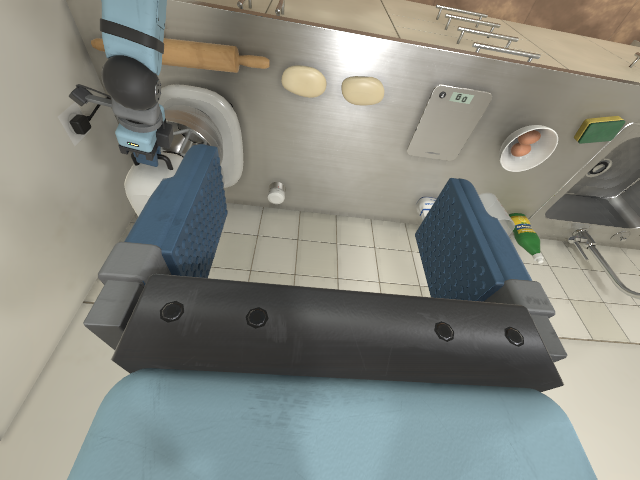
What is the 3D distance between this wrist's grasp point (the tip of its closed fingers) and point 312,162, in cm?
87.6

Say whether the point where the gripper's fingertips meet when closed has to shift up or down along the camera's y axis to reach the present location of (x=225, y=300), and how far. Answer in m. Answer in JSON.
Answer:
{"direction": "down", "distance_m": 0.033}

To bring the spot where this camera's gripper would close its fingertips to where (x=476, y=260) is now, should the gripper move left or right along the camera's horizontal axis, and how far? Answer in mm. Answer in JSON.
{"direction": "right", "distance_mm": 49}

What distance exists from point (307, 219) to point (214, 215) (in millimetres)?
1009

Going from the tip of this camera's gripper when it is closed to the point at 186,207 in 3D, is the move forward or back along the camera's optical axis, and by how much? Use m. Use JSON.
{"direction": "back", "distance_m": 0.041}

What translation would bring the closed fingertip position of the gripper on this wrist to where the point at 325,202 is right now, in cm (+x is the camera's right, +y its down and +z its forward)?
(1.7, -12.7, 98.3)

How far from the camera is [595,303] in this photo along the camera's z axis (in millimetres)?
1070

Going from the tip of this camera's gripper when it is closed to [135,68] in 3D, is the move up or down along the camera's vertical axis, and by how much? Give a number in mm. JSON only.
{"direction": "up", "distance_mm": 230}

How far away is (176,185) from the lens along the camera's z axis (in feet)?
0.304

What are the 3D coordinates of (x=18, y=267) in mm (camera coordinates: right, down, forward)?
(-637, 58, 602)

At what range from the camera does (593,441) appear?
30.42 inches

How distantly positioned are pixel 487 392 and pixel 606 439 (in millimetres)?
1160

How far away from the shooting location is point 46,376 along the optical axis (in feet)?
2.245

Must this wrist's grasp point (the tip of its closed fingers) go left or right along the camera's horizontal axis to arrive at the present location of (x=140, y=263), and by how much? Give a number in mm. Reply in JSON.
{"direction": "left", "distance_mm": 50}

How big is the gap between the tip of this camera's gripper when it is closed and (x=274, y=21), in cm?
73.8

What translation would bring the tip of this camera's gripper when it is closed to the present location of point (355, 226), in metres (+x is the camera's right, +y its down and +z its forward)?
(0.137, -0.034, 1.008)

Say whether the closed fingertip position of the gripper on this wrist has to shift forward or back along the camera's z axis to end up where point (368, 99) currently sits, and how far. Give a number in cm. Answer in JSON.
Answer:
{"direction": "forward", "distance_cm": 64.8}

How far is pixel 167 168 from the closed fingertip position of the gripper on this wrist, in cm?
60.3

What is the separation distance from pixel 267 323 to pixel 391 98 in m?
0.874

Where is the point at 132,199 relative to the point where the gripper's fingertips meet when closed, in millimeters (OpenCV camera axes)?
(-409, -68, 485)
